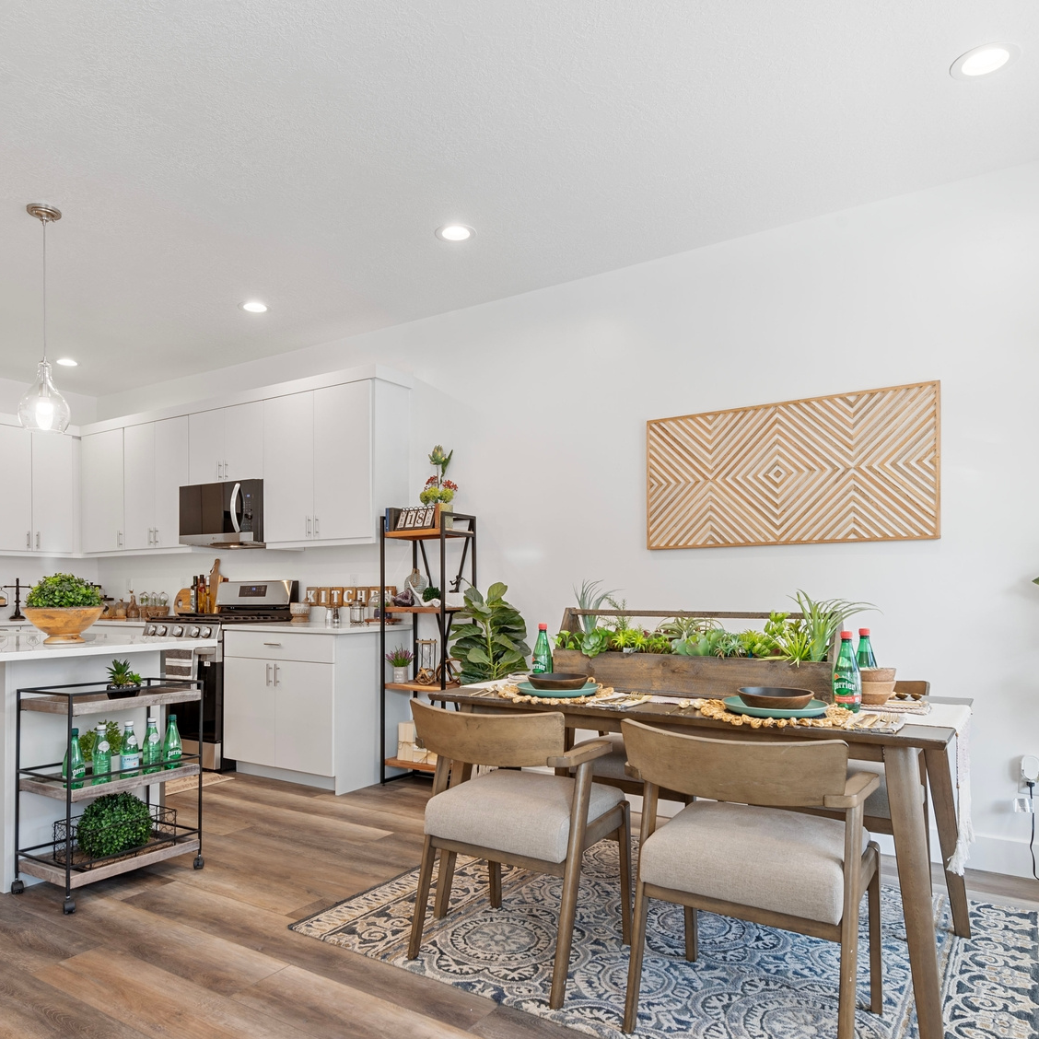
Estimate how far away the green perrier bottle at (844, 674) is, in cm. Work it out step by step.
Endpoints: (844, 629), (846, 706)
Actual span: about 22.1 cm
Span in the image = sqrt((846 - 844)^2 + (706 - 629)^2) = 77 px
Focal length: about 820 px
Depth = focal length * actual span / span in the image = 820 * 22.1 / 77 = 235.4 cm
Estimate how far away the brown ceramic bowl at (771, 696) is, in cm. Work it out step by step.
Endpoints: (737, 694), (813, 699)
Actual span: about 20.7 cm
Span in the image = sqrt((813 - 737)^2 + (699 - 694)^2) = 76 px
Depth = focal length * actual span / span in the image = 820 * 20.7 / 76 = 223.3 cm
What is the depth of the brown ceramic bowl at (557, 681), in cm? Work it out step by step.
Endpoints: (527, 680), (586, 680)
Actual span: about 18.9 cm
Span in the image = 586 - 527 = 59 px
Depth = focal length * actual span / span in the image = 820 * 18.9 / 59 = 262.7 cm
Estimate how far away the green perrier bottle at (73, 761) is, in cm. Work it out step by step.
Endpoints: (74, 727), (74, 787)
Actual span: about 22.3 cm
Span in the image = 787 - 727 = 60 px
Depth = focal length * actual span / span in the image = 820 * 22.3 / 60 = 304.8 cm
